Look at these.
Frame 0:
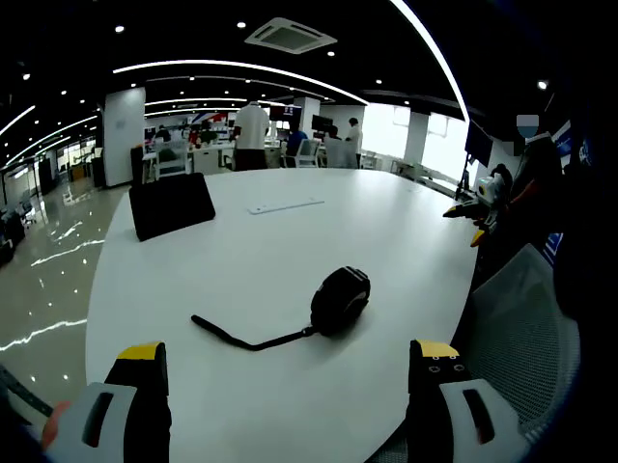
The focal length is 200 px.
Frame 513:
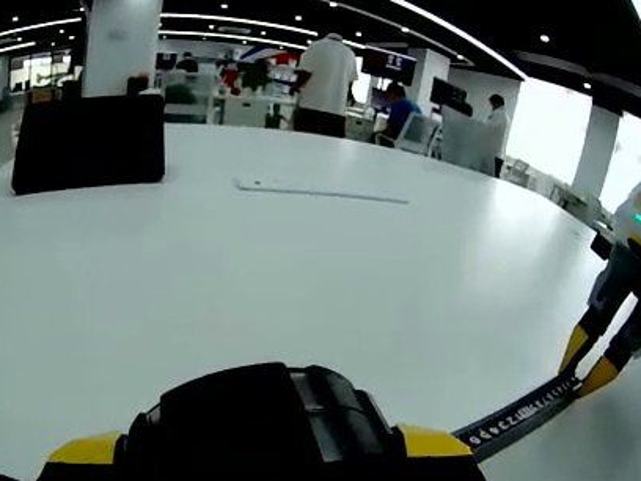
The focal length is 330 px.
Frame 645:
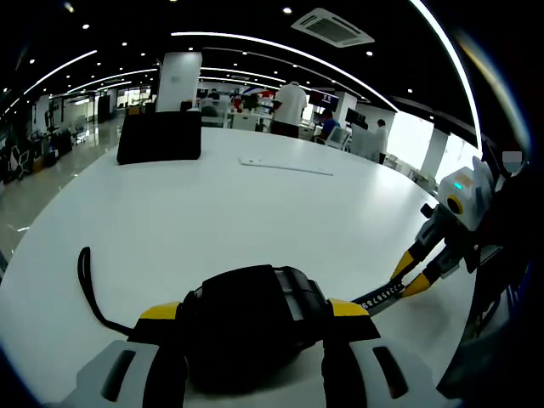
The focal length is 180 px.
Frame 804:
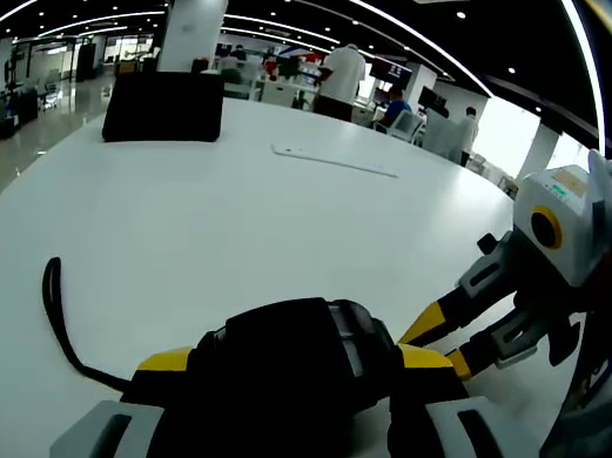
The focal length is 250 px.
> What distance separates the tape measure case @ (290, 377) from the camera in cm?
6 centimetres
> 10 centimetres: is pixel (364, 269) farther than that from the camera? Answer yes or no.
yes
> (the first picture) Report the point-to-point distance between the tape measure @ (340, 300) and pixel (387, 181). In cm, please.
137 centimetres
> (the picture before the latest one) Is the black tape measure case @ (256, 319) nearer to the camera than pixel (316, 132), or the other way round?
the black tape measure case @ (256, 319)
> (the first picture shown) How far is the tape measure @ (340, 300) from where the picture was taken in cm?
24 centimetres
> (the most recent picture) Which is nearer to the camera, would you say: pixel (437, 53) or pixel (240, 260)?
pixel (240, 260)
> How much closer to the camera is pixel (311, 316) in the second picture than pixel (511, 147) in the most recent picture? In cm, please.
365 centimetres
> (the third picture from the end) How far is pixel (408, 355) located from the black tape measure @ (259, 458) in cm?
18 centimetres
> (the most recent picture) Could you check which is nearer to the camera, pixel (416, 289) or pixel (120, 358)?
pixel (120, 358)
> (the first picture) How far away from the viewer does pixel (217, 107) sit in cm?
560 centimetres
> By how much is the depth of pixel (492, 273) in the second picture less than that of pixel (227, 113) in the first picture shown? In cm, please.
525 centimetres
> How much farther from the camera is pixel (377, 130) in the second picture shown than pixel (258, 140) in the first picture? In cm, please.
80 centimetres
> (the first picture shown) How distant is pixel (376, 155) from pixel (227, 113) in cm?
503 centimetres
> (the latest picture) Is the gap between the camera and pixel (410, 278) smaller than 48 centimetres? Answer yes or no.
yes
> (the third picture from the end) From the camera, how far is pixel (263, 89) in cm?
338 centimetres
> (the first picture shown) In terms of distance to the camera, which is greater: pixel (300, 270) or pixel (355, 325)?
pixel (300, 270)
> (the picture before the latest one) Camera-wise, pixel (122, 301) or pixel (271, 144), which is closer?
pixel (122, 301)
